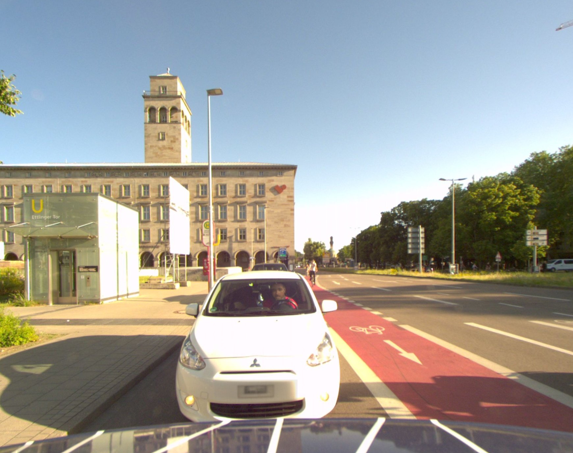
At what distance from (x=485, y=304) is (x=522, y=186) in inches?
2400

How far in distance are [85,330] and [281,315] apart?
5.83m

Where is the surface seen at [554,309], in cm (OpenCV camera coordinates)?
(847, 264, 937)

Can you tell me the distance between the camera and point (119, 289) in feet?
40.6

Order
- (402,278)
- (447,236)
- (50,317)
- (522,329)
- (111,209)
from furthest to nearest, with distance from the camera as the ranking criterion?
1. (447,236)
2. (402,278)
3. (111,209)
4. (50,317)
5. (522,329)

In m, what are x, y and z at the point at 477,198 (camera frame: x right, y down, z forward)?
(33.73, -4.71, 55.05)

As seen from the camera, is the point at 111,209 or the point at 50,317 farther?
the point at 111,209

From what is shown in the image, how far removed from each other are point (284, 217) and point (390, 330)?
50.0 meters

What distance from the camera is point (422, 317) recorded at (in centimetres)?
870

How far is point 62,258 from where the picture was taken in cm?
1194

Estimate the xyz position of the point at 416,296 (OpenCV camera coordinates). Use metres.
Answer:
(6.12, 3.32, 13.97)

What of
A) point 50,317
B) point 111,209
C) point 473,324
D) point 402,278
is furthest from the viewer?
point 402,278

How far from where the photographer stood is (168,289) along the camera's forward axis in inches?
712

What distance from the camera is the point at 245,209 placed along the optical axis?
6287 cm

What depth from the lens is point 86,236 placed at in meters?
10.8

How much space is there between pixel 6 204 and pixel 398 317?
236 ft

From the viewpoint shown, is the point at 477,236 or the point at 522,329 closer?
the point at 522,329

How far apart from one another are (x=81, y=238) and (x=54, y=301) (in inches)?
111

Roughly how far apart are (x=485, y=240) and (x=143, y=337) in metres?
59.0

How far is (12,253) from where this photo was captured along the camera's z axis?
5731 cm

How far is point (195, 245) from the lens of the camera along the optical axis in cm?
5553

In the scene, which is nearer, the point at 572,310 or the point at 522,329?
the point at 522,329

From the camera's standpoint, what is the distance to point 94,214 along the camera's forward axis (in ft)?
37.0
